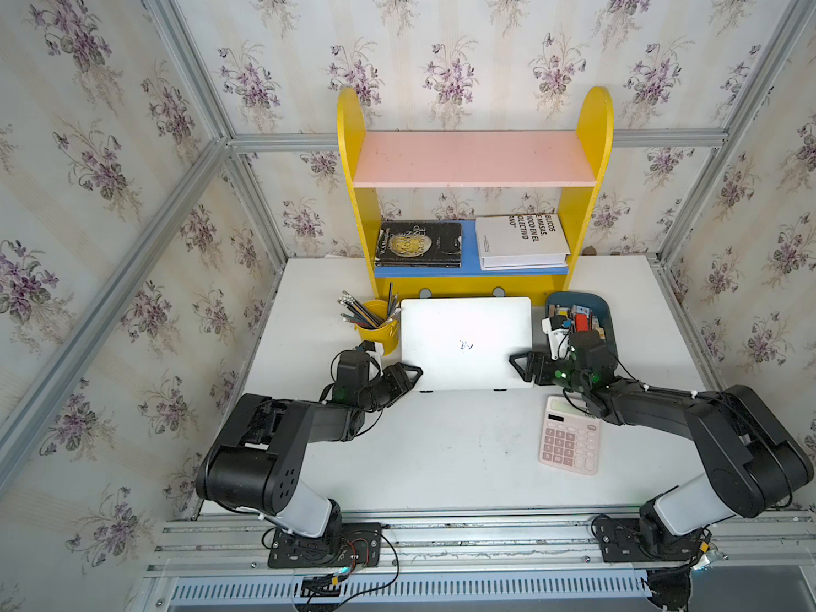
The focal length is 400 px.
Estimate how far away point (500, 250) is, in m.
0.989
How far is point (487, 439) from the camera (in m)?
0.876
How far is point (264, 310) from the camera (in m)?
1.156
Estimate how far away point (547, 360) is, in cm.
81.8
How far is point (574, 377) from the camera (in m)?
0.777
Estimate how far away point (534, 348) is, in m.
0.940
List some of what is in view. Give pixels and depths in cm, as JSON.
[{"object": "aluminium frame rail", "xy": [203, 556], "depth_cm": 73.7}, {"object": "black book", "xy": [438, 244], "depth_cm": 103.6}]
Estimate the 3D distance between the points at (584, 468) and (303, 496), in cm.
54.9
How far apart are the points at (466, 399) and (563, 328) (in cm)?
28.7
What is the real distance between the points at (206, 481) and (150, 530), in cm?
46.2
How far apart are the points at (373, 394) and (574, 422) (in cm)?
43.6
